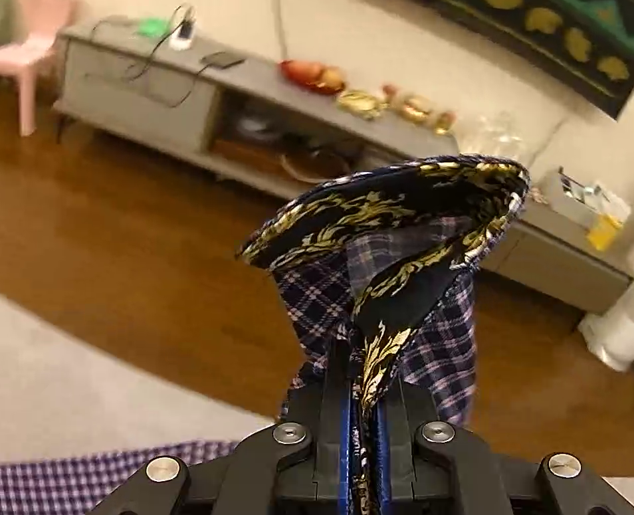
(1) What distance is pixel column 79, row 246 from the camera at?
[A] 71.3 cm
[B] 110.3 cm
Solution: B
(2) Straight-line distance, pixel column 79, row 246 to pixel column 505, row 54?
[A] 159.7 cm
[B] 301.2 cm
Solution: A
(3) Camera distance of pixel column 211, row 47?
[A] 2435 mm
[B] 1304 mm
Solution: B
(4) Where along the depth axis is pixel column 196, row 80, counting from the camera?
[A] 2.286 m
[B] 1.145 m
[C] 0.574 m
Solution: B
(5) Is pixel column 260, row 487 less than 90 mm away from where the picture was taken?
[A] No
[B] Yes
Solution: B
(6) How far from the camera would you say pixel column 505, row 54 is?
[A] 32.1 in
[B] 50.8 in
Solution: B
